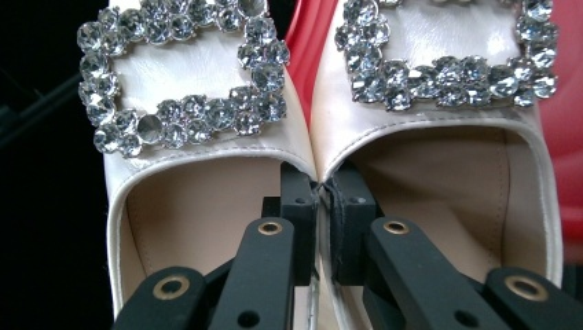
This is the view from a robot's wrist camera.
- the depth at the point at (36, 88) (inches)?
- 33.6 inches
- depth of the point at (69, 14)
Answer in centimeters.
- 82.1 centimeters
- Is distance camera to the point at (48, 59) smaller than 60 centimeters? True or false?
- false
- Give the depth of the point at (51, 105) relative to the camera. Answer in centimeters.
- 87.5 centimeters
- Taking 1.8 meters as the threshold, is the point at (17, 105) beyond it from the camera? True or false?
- false
